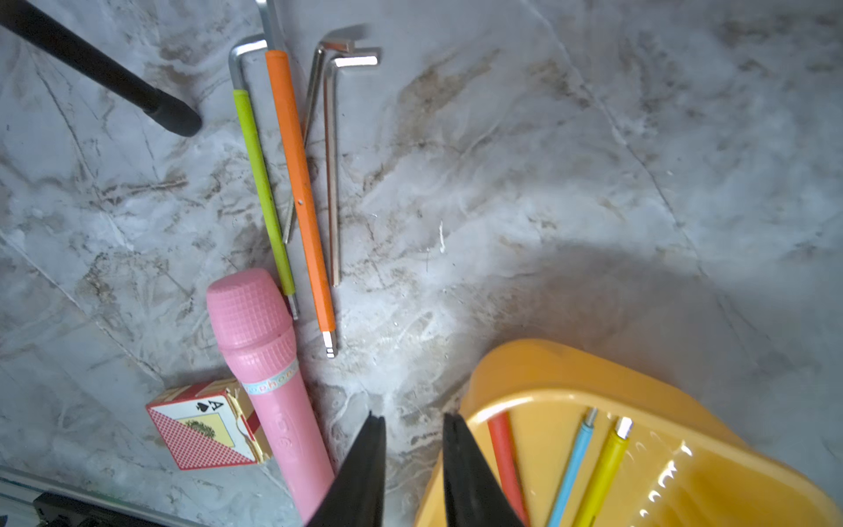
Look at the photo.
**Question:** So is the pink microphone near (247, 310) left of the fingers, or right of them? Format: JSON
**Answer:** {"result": "left"}

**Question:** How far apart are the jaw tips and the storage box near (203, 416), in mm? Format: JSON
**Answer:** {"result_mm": 228}

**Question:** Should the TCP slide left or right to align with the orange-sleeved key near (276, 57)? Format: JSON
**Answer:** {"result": "left"}

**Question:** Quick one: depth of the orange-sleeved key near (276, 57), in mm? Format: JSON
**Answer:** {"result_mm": 156}

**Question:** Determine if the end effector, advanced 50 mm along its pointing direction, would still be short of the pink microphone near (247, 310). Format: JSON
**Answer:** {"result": true}

